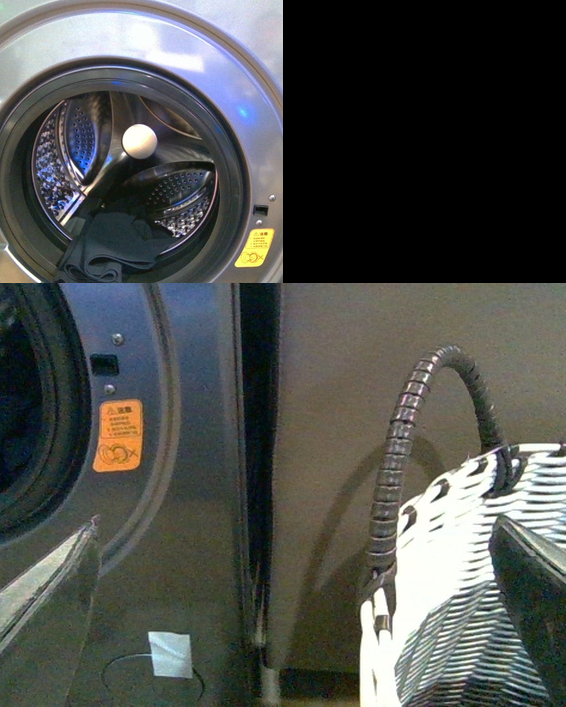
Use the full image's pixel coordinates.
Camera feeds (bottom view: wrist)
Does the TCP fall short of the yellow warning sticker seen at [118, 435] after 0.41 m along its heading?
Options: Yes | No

No

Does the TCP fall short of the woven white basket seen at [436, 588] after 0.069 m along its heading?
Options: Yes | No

Yes

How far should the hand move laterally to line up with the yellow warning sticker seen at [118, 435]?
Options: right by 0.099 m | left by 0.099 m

left by 0.099 m

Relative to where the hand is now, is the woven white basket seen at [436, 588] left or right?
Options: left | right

right

